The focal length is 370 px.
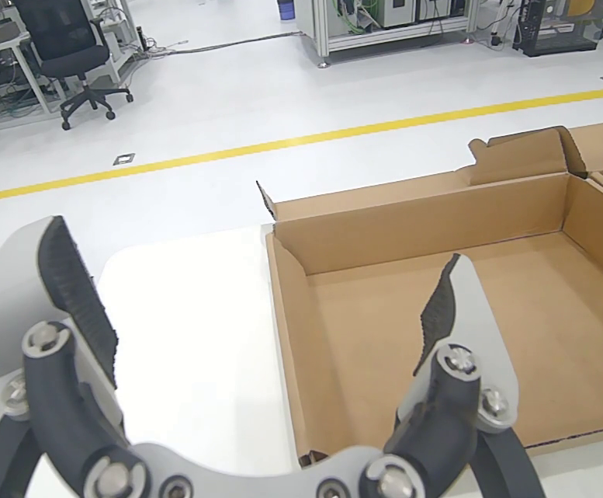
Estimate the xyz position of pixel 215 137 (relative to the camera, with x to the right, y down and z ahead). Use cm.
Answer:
(-53.1, -69.0, 224.1)

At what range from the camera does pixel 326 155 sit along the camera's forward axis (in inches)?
77.75

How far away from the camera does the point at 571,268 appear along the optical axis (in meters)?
0.389

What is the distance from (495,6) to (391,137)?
1.912 m

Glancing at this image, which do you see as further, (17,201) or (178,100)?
(178,100)

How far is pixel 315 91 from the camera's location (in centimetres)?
256.4

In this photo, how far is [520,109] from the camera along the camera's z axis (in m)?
2.118

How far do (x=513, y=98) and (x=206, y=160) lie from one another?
5.921 feet

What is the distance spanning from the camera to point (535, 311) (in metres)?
0.355

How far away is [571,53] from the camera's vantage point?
2.595 m

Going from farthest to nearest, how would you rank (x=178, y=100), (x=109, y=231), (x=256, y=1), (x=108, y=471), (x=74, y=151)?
(x=256, y=1), (x=178, y=100), (x=74, y=151), (x=109, y=231), (x=108, y=471)

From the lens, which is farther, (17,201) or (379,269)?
(17,201)

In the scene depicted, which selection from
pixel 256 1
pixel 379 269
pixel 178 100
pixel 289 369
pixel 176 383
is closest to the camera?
pixel 289 369

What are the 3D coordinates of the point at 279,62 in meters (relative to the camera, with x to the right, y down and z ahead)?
(-0.175, -1.557, 3.036)

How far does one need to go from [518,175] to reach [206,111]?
2.425m

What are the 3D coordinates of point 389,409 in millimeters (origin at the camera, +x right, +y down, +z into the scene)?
(67, 123, 298)

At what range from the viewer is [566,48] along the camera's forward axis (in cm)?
269.1

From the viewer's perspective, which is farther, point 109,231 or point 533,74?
point 533,74

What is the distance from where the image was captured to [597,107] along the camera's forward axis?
2071 millimetres

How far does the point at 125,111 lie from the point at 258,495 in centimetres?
319.1

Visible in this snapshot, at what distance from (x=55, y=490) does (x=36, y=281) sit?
27.6cm

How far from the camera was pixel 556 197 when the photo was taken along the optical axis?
41.1cm

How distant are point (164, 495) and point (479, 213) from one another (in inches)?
16.27
